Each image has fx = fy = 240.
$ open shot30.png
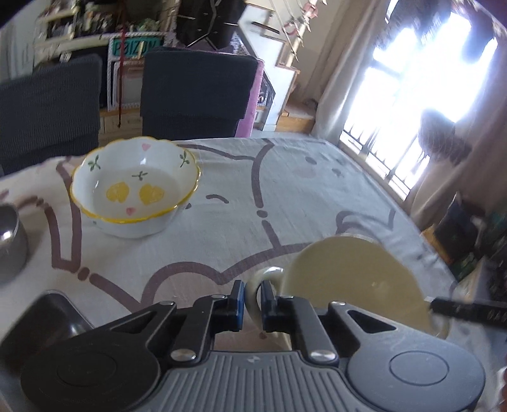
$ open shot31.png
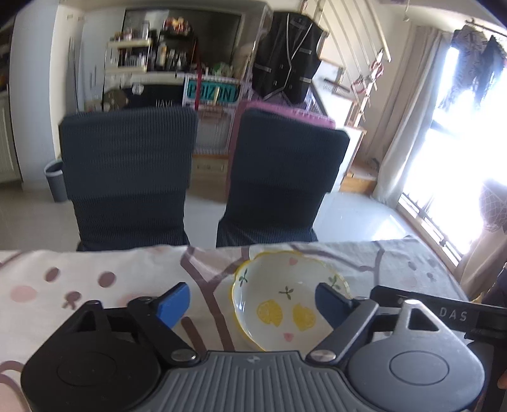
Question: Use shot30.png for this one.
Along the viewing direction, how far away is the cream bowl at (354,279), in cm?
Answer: About 21.2 cm

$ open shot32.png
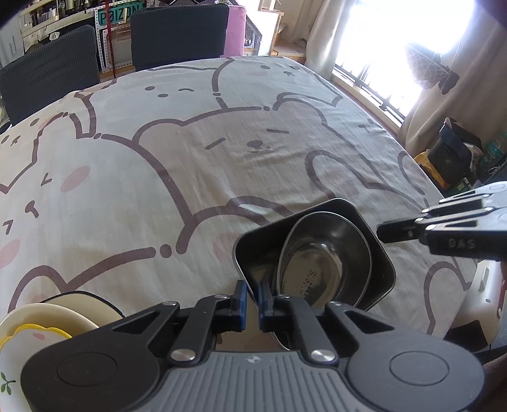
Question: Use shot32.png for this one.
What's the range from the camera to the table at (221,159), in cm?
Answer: About 29.5 cm

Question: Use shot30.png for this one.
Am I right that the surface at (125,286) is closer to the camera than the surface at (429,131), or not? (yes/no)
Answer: Yes

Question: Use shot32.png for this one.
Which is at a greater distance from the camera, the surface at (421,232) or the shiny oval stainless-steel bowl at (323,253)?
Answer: The shiny oval stainless-steel bowl at (323,253)

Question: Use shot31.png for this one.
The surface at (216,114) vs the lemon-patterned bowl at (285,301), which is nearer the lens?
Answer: The lemon-patterned bowl at (285,301)

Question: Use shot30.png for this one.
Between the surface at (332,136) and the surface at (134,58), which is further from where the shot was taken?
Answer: The surface at (332,136)

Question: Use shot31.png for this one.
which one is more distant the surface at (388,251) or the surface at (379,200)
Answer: The surface at (379,200)

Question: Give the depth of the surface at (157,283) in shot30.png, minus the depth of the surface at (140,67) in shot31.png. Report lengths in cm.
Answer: -101.8 cm

